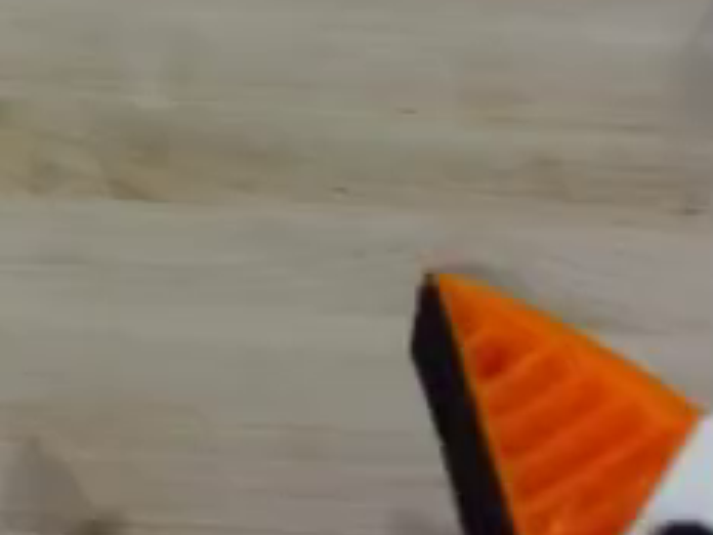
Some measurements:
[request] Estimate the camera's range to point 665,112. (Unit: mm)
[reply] 528 mm.
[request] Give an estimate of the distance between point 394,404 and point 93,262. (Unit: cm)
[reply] 13.1 cm.
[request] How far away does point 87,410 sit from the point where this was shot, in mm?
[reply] 420 mm.
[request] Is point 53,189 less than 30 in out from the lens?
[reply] Yes.
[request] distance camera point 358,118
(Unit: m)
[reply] 0.497 m.
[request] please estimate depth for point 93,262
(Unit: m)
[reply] 0.445 m.
